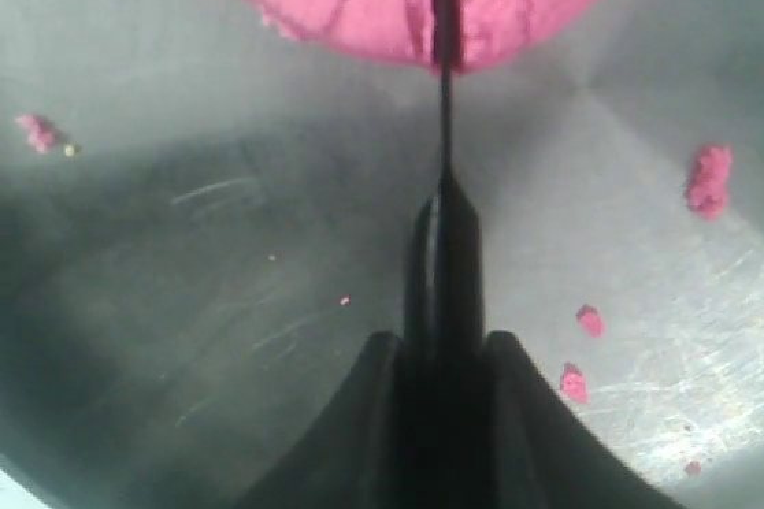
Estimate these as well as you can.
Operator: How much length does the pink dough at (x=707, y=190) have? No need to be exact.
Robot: 15 mm
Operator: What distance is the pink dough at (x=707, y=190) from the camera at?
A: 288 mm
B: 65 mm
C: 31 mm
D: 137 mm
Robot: D
